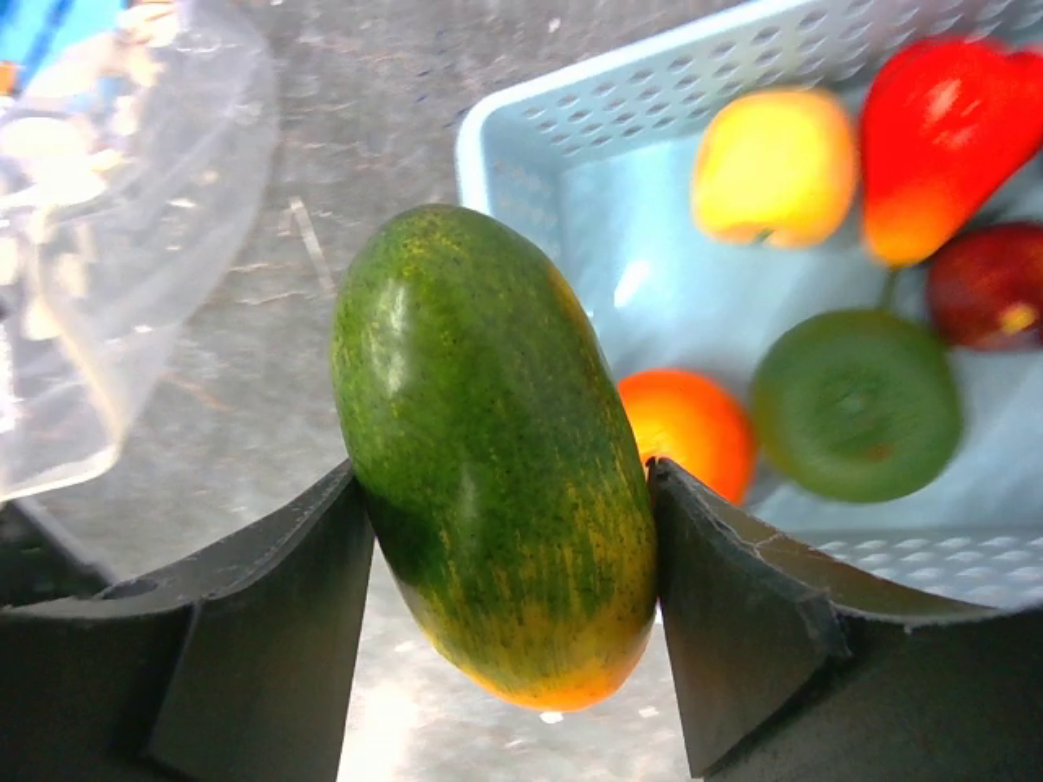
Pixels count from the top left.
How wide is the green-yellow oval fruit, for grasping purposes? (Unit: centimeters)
My estimate is 5.1 cm.
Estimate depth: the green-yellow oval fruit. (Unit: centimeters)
The depth is 10.5 cm.
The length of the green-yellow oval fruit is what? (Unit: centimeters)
Best guess, 10.0 cm.
